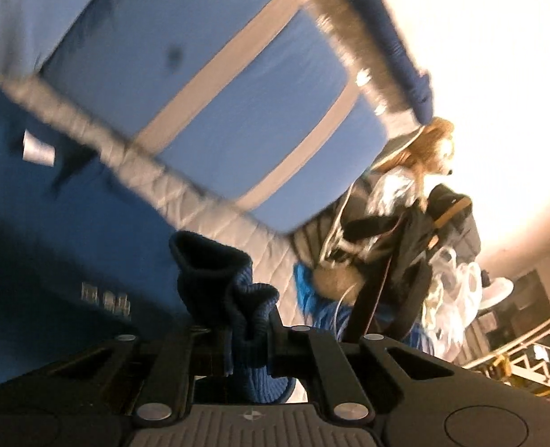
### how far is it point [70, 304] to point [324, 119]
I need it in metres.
~0.436 metres

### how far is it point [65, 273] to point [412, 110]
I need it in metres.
~0.688 metres

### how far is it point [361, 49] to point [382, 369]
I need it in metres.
~0.602 metres

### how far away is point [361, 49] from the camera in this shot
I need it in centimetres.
~53.9 centimetres

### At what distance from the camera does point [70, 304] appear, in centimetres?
~24.3 centimetres

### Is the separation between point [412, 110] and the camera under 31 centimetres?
No

